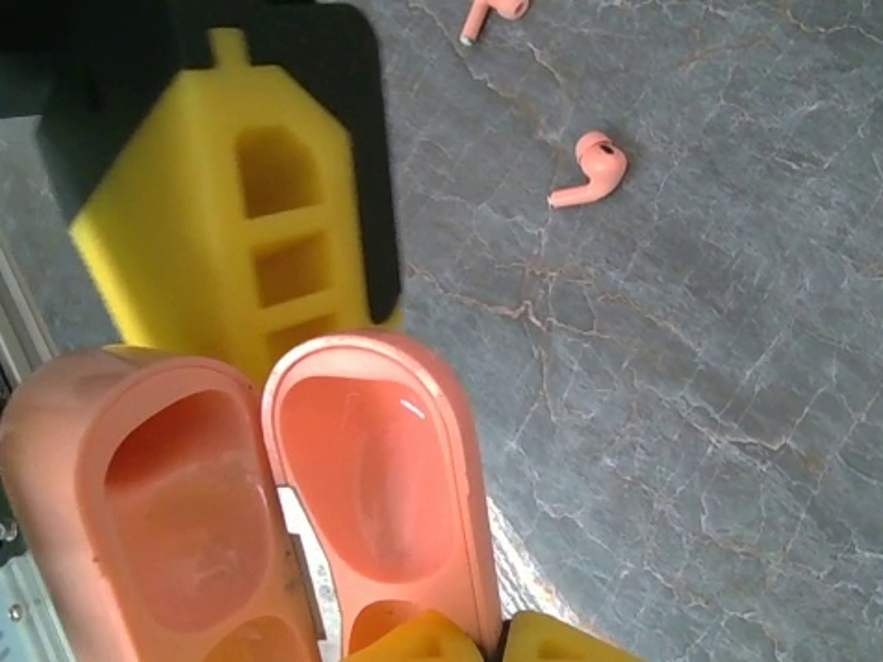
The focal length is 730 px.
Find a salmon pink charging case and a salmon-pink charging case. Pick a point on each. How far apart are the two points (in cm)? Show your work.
Salmon pink charging case: at (145, 462), depth ≈ 7.2 cm
Salmon-pink charging case: at (368, 416), depth ≈ 7.7 cm
Difference in the image plane ≈ 2.2 cm
Depth difference = 7.7 − 7.2 = 0.5 cm
Distance = √(difference in the image plane² + depth difference²) = √(2.2² + 0.5²) = 2.3 cm
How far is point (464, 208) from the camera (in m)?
0.29
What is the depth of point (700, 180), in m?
0.25
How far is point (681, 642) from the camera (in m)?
0.25
